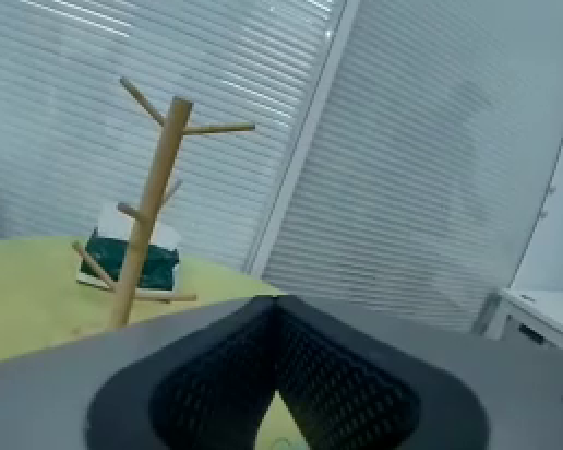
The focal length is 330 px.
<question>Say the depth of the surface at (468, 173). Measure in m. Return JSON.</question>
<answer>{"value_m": 0.956}</answer>
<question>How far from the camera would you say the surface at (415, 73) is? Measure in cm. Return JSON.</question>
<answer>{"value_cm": 78.4}</answer>
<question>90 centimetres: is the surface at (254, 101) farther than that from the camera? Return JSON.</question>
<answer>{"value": false}</answer>
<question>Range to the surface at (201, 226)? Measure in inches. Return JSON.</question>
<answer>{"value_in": 30.6}</answer>
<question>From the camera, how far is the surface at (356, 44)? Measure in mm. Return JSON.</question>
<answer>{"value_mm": 712}</answer>
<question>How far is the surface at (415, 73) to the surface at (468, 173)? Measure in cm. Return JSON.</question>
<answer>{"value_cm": 37.6}</answer>
